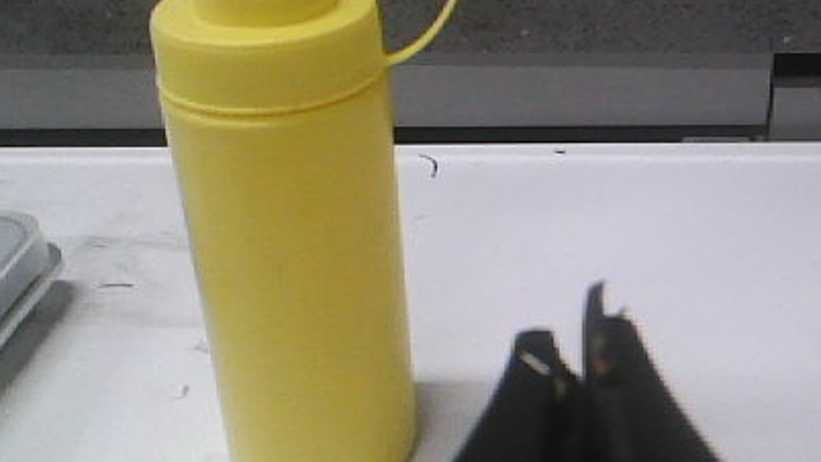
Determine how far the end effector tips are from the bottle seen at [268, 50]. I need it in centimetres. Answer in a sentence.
Measured at the fingertips, my distance to the bottle is 17.3 cm.

